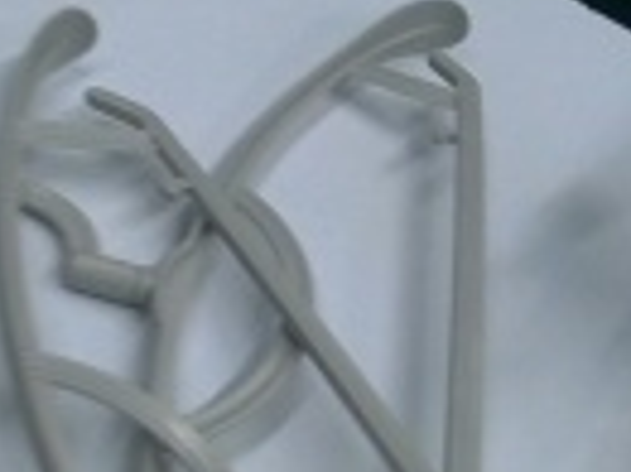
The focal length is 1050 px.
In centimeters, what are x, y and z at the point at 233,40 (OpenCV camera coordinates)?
(-3.7, -8.6, 46.5)

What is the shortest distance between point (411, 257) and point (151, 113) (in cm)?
11.3

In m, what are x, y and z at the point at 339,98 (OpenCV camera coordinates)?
(0.009, -0.059, 0.459)

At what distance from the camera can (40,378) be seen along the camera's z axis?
30.0 centimetres

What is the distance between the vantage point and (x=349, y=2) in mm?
514

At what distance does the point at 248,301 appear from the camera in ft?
1.180

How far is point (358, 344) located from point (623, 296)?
0.401ft

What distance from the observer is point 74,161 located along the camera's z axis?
38.2 cm

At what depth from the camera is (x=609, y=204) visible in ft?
1.517

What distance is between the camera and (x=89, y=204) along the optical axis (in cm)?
36.8

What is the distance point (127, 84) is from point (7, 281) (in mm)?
126

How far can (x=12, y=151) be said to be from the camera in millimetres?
365

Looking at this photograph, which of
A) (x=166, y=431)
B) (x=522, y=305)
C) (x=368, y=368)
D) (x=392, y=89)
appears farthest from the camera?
(x=392, y=89)

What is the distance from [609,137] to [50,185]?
0.263m

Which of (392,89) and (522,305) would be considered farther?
(392,89)

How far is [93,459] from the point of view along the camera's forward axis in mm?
296

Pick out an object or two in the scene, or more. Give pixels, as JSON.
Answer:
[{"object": "hangers", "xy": [137, 406]}]

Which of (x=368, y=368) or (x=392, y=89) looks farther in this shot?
(x=392, y=89)
